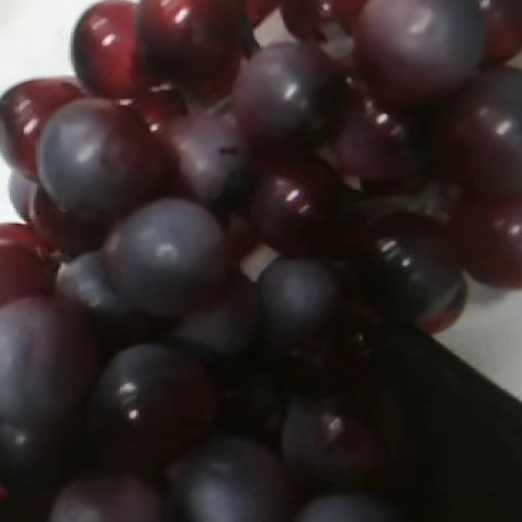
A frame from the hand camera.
With the gripper as reference, the grape at (420,31) sits to the right.
The planar move that aligns the end effector with the dark red fruit at (29,104) is 0.029 meters to the left and 0.052 meters up.
To bring the jaws onto the grape at (420,31) vertically in the wrist view, the gripper should travel 0.065 meters up.
